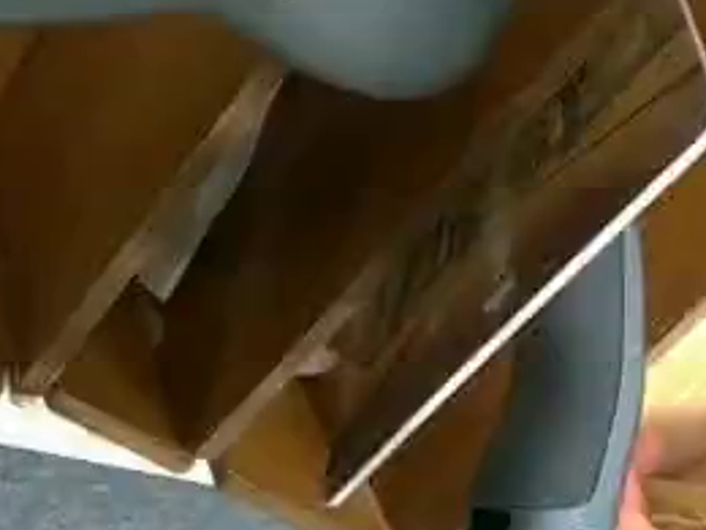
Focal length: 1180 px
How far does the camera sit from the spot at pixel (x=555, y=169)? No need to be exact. 0.11 m
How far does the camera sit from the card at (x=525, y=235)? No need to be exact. 0.11 m
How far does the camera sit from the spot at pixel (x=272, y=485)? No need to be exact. 0.16 m
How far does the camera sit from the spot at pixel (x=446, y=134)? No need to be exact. 0.13 m
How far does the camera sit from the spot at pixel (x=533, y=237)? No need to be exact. 0.11 m
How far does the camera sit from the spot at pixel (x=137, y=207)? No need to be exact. 0.14 m
